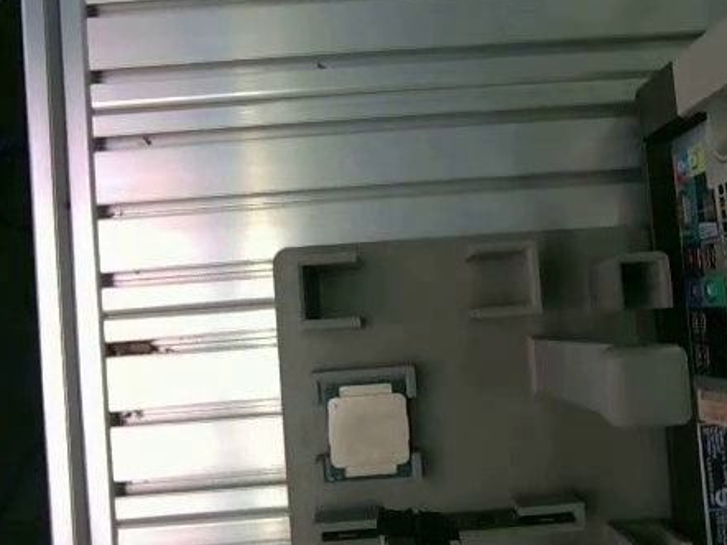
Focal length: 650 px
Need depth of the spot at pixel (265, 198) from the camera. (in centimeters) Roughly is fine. 38 centimetres
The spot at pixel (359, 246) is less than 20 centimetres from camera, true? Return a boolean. false
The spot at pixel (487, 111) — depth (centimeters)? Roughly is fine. 38 centimetres
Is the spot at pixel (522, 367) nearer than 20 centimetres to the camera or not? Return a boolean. false
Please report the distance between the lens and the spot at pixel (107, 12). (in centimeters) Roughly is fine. 39 centimetres
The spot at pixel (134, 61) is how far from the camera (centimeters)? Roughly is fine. 38 centimetres
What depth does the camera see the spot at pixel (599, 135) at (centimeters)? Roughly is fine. 38 centimetres
